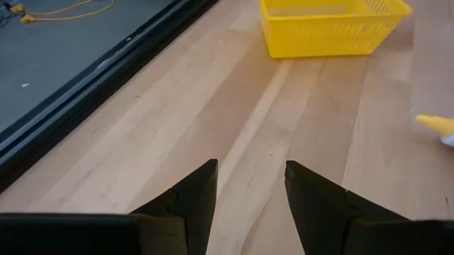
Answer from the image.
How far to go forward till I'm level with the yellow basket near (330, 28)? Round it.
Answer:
17cm
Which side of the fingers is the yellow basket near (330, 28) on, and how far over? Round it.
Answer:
10cm to the right
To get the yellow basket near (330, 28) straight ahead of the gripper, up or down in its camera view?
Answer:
Up
